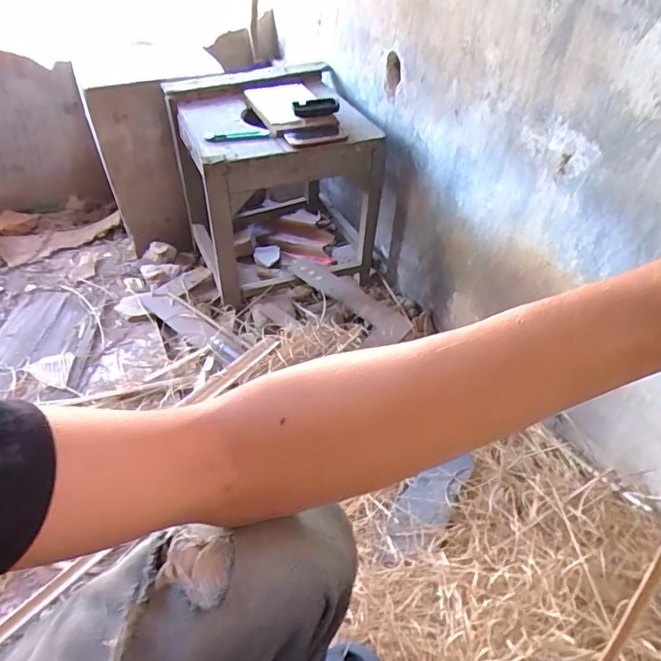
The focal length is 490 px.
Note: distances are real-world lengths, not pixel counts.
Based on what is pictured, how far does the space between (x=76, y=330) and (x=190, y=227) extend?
49.5 centimetres

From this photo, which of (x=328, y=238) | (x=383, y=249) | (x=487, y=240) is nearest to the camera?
(x=487, y=240)

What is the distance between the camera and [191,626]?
303mm

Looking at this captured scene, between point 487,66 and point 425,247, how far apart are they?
447 millimetres

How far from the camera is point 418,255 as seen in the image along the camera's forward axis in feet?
4.140

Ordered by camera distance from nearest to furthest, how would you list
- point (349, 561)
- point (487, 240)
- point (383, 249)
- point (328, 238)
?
point (349, 561)
point (487, 240)
point (383, 249)
point (328, 238)

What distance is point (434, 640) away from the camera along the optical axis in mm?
698

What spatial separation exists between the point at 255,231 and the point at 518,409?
4.452 feet

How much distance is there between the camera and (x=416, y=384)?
0.253 m

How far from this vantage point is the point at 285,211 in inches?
63.11

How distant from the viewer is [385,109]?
1185 millimetres

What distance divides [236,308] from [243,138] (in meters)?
0.422

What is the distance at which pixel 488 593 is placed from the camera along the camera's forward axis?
28.54 inches

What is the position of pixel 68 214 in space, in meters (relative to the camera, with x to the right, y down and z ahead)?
(-0.873, -0.386, 1.628)

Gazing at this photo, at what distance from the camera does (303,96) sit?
1.372m

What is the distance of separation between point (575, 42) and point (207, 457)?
0.770 metres

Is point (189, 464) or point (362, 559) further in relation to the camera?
point (362, 559)

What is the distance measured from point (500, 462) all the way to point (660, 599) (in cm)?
30.2

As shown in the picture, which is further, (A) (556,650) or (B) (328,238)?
(B) (328,238)

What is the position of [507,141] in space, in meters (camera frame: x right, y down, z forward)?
(0.318, -0.340, 0.877)

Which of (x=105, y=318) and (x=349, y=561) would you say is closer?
(x=349, y=561)

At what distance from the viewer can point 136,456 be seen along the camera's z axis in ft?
0.841

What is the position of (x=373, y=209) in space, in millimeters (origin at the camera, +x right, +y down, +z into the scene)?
(115, -326, 1312)
